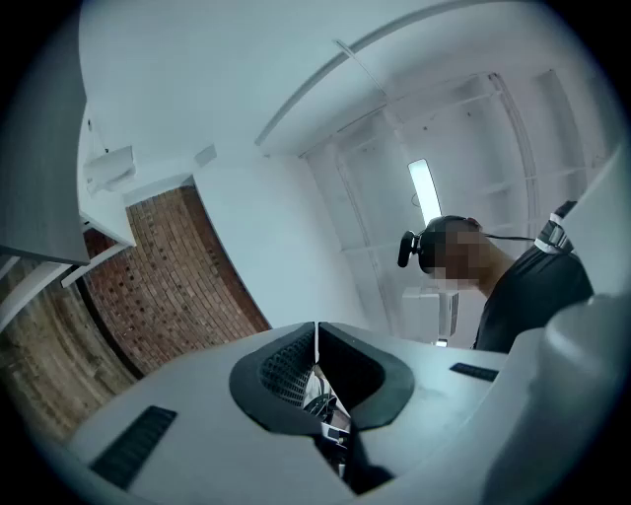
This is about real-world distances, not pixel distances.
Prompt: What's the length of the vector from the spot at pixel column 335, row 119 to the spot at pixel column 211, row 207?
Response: about 160.9 cm

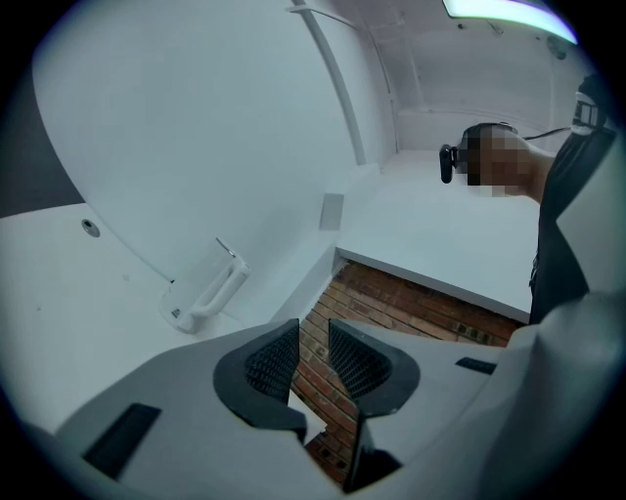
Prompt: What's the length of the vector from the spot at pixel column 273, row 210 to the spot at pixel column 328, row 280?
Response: about 49.7 cm

